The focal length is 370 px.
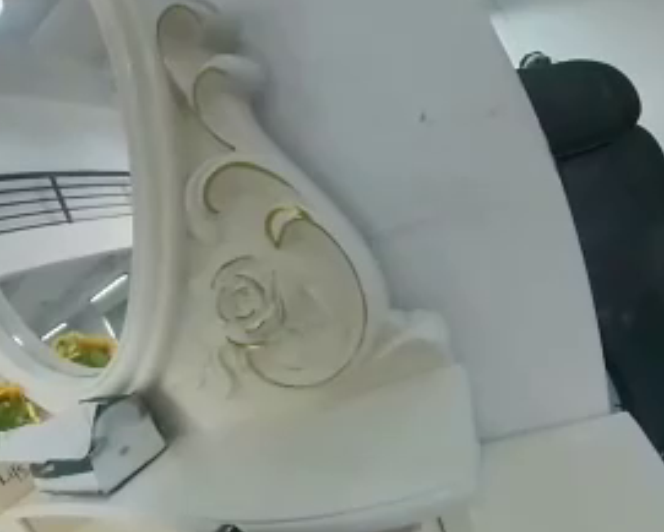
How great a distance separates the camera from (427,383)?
0.24 m

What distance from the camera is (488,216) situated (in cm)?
26.2

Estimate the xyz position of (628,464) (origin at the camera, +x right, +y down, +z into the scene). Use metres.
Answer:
(0.210, 0.122, 0.196)

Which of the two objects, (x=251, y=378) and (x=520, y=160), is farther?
(x=251, y=378)

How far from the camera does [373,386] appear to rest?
0.26 meters

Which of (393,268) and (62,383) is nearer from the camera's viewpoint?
(393,268)

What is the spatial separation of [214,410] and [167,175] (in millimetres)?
208

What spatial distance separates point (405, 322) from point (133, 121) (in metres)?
0.26

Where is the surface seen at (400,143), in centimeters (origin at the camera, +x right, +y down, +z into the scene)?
(4.9, -8.9, 27.2)

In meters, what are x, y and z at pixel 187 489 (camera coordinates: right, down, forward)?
(-0.101, 0.151, 0.212)

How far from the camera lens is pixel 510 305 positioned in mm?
263

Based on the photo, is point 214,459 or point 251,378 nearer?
point 214,459

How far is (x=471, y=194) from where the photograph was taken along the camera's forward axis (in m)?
0.26

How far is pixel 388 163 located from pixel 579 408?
24.0 centimetres

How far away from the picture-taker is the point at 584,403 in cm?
25.3

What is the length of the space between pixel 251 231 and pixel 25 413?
1.397 ft

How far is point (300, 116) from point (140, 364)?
10.11 inches

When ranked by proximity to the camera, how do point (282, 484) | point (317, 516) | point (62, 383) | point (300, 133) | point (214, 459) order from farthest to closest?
1. point (62, 383)
2. point (300, 133)
3. point (214, 459)
4. point (282, 484)
5. point (317, 516)

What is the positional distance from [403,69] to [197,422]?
1.144 feet

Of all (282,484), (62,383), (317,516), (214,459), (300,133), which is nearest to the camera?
(317,516)

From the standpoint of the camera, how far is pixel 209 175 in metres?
0.26

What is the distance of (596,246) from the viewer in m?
0.58

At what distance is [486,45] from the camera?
0.25m
